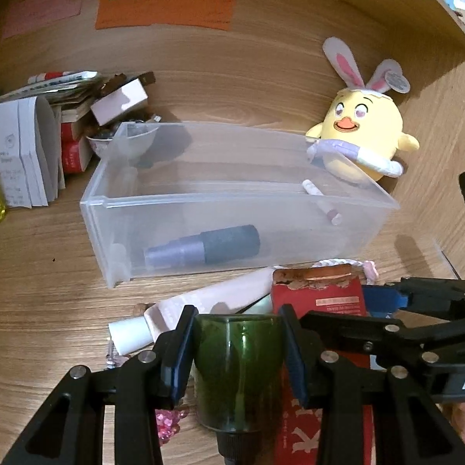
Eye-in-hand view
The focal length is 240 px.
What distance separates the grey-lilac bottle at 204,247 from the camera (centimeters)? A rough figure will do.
17 cm
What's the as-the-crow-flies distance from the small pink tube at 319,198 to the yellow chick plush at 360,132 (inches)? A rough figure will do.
10 in
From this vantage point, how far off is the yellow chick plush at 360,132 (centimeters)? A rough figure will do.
30 cm
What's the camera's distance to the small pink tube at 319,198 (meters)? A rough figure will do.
0.16 m
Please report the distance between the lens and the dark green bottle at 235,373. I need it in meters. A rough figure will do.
0.08 m
